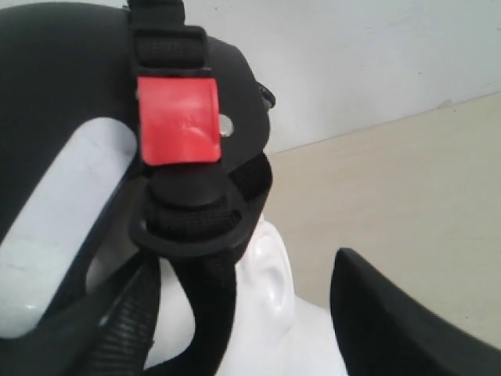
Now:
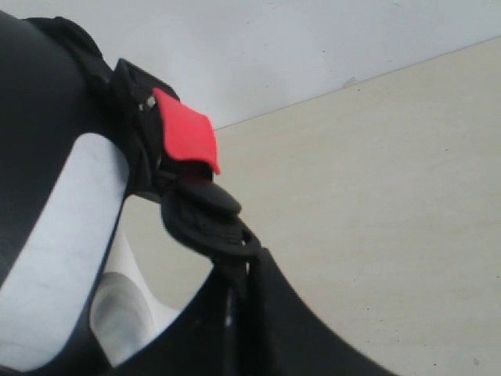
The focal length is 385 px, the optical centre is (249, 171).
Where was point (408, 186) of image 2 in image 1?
out of view
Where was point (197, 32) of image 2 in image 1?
[349, 52]
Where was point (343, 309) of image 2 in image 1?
[495, 325]
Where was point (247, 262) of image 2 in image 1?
on the gripper
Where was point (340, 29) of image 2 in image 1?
[499, 52]
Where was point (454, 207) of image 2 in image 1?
out of view
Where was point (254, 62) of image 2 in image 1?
[401, 81]
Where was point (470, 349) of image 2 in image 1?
out of view
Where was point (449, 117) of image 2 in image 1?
out of view
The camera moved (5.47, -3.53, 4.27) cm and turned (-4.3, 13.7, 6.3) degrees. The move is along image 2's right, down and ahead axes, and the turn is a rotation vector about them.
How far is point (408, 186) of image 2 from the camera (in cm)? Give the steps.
Same point in image 1: out of view, so can't triangulate
Depth ≈ 38.1 cm
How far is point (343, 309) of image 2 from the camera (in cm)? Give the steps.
Same point in image 1: (495, 325)
Lens distortion: small
Corrected for the turn = (495, 325) rotated by (4.3, -13.7, -6.3) degrees = (388, 258)
Disparity in y = 258 − 309 = -51 px
Pixels from centre = 258 − 171 = 87 px
Depth = (focal length × move down − pixels from centre × move ahead) ÷ disparity = (385 × (-3.53) − 87 × 4.27) ÷ (-51) = (-1359.05 − 371.49) ÷ (-51) = -1730.54 ÷ (-51) = 33.9 cm
